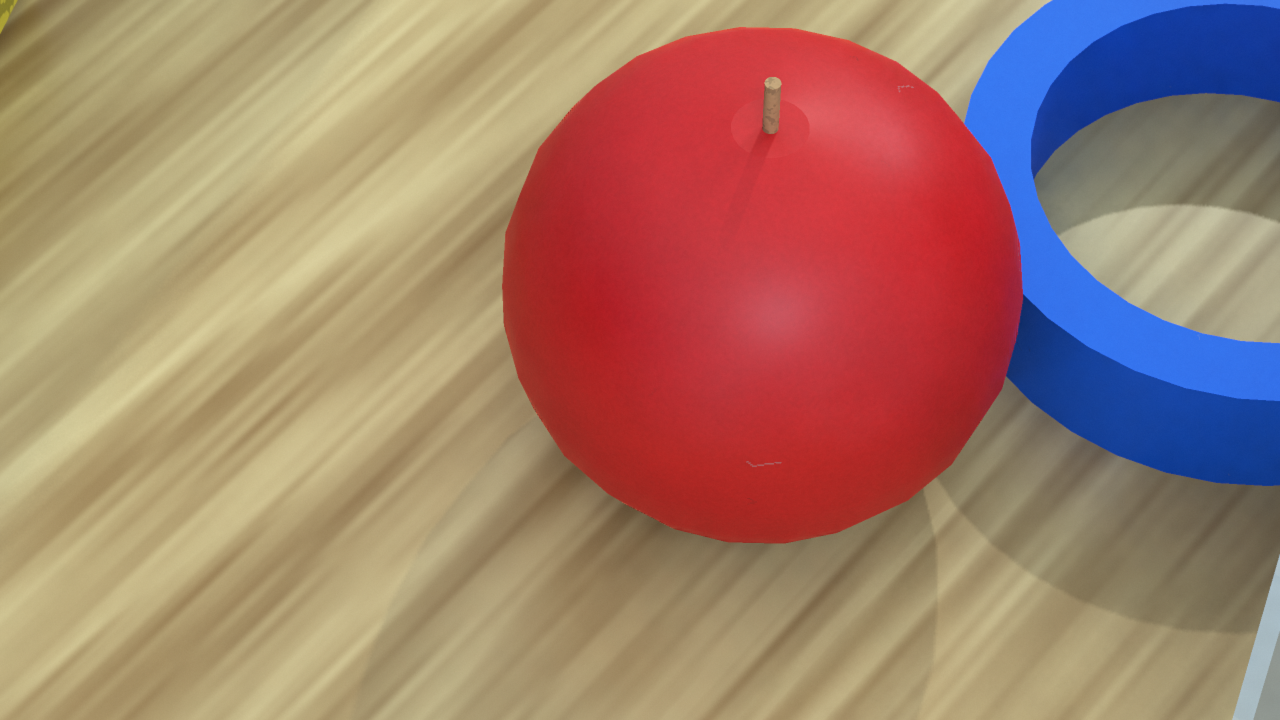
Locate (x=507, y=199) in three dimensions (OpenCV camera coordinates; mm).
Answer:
(-24, -29, 598)

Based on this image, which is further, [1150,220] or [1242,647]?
[1150,220]

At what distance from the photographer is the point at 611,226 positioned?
1.659 feet

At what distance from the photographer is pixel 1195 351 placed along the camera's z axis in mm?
549

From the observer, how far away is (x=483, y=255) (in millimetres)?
591

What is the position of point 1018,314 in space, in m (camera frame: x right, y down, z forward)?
(0.060, -0.007, 0.528)

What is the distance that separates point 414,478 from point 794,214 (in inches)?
3.80

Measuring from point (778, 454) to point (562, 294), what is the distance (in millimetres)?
41

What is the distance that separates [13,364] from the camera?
1.888ft

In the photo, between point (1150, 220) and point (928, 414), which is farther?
point (1150, 220)

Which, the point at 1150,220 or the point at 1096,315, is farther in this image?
the point at 1150,220

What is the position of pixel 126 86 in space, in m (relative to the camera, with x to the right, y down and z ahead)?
(-0.094, -0.050, 0.614)

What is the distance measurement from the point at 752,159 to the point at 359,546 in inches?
3.98

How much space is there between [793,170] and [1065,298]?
0.073 meters

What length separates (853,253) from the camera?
0.500 metres

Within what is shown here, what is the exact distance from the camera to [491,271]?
58.8 cm

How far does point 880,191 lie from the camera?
1.654 feet

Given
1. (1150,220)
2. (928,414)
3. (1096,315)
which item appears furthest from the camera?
(1150,220)

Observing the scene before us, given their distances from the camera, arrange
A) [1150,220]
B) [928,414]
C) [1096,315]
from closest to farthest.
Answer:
[928,414], [1096,315], [1150,220]

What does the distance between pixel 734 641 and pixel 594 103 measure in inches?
3.57

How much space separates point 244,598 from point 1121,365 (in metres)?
0.149

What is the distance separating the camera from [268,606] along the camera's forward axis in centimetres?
54.6

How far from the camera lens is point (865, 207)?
19.77 inches
